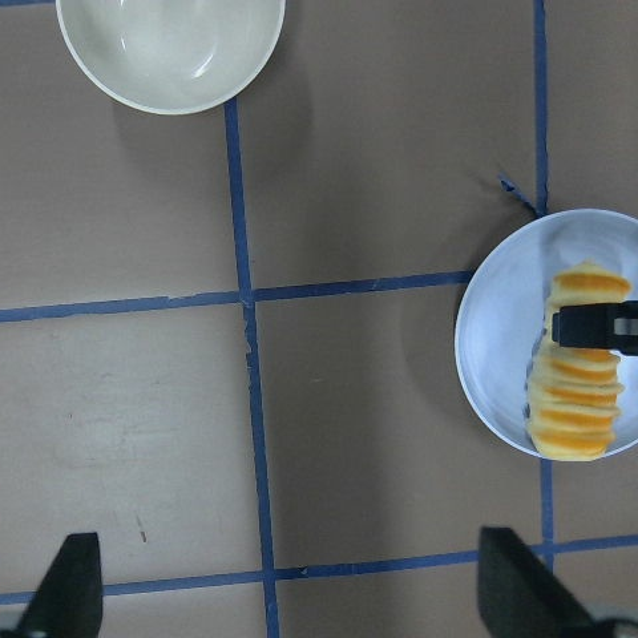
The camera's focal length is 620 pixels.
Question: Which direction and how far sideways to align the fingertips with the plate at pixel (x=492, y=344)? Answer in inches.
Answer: 7.6 to the right

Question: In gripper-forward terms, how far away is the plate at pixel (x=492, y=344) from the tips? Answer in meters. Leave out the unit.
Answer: 0.347

